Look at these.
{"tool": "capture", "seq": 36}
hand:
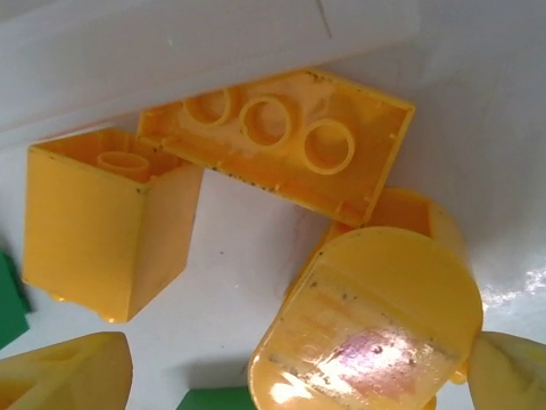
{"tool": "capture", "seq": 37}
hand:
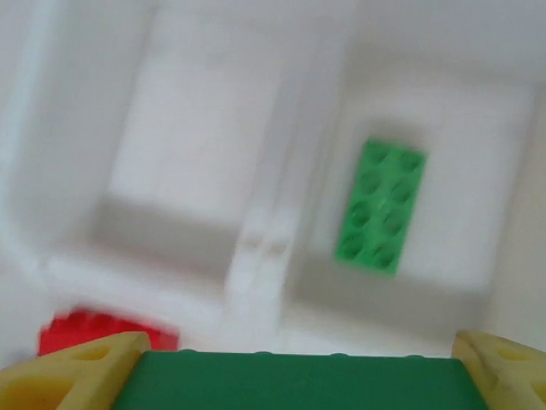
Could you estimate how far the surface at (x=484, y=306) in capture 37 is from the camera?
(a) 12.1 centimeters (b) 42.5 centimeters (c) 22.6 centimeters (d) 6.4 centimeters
(c) 22.6 centimeters
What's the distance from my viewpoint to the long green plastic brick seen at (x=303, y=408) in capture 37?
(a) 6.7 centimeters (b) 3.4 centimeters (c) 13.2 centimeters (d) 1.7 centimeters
(a) 6.7 centimeters
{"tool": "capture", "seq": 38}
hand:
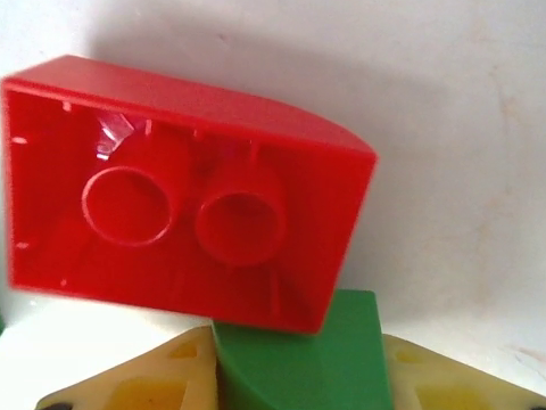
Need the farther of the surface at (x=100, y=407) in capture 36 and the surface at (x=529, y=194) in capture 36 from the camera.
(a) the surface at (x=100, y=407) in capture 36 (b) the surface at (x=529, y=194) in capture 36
(b) the surface at (x=529, y=194) in capture 36
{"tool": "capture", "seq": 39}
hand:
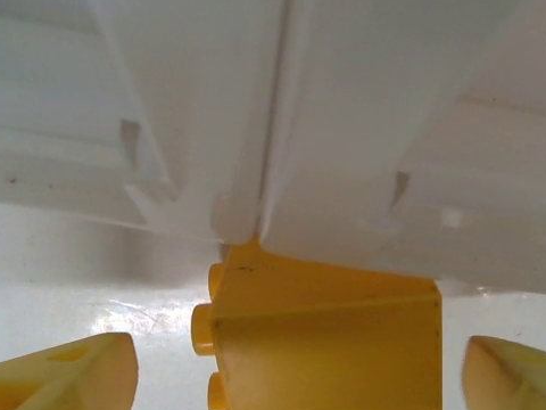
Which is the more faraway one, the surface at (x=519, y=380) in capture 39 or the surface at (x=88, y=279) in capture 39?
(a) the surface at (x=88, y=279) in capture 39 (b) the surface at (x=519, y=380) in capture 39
(a) the surface at (x=88, y=279) in capture 39
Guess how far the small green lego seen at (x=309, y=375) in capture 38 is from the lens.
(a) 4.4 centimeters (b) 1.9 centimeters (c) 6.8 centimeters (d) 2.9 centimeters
(c) 6.8 centimeters
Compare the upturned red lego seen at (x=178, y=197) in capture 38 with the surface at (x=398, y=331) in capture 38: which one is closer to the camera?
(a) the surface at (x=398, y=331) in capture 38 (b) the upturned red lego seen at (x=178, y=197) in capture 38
(b) the upturned red lego seen at (x=178, y=197) in capture 38
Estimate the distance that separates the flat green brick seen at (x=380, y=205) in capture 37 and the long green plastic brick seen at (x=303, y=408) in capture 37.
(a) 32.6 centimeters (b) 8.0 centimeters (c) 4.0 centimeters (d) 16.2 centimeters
(d) 16.2 centimeters
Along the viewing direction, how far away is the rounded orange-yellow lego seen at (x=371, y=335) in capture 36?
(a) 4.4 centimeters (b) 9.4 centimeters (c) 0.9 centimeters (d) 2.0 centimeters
(b) 9.4 centimeters
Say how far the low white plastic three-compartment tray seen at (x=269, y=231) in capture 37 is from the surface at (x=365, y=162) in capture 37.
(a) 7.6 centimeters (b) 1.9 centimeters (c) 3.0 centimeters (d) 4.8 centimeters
(a) 7.6 centimeters
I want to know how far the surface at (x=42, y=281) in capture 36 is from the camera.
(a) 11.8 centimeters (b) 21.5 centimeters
(a) 11.8 centimeters
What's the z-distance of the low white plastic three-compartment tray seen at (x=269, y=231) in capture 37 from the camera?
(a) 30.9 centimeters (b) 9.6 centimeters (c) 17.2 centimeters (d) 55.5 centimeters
(c) 17.2 centimeters
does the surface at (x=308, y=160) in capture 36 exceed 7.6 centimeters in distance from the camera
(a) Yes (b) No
(a) Yes
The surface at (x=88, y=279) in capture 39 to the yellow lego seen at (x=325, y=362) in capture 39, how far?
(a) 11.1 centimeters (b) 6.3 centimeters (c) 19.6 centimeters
(b) 6.3 centimeters
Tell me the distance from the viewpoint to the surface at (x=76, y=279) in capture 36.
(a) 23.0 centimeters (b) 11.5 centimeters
(b) 11.5 centimeters
